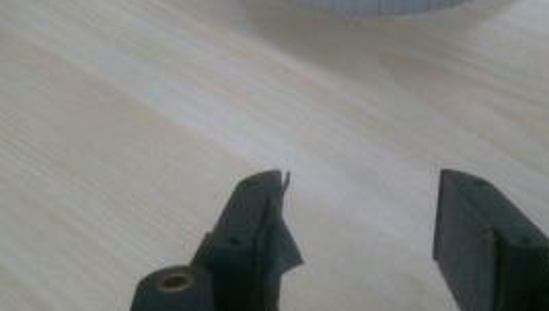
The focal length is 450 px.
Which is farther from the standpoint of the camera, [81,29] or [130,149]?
[81,29]

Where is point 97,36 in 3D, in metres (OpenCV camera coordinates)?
(-0.080, -0.055, 0.217)

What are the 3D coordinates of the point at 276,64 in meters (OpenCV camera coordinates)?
(0.001, -0.037, 0.186)

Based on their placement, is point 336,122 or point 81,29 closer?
point 336,122

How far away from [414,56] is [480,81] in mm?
27

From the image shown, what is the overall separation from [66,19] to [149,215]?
11.6 centimetres

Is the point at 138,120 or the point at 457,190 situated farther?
the point at 138,120

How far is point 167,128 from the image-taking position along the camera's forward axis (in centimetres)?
18.5

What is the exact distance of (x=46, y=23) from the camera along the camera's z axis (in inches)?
9.01

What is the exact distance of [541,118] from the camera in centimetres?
15.0

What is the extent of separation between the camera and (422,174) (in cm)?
15.1

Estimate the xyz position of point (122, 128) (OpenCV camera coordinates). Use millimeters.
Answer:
(-61, -11, 190)

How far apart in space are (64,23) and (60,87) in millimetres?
38

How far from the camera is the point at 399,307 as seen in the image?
0.134 metres

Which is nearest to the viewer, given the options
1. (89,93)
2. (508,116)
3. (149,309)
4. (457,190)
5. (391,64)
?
(149,309)

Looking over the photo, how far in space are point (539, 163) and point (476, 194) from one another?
3.00 inches

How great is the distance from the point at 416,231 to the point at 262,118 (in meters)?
0.073

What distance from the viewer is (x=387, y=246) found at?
0.470 feet

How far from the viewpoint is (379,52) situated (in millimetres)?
178

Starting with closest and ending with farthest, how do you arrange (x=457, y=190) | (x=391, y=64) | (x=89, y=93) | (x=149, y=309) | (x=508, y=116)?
(x=149, y=309) → (x=457, y=190) → (x=508, y=116) → (x=391, y=64) → (x=89, y=93)

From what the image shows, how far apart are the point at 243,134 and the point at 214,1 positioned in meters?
0.073

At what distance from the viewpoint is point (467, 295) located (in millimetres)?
84

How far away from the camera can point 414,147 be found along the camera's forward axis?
0.156 m
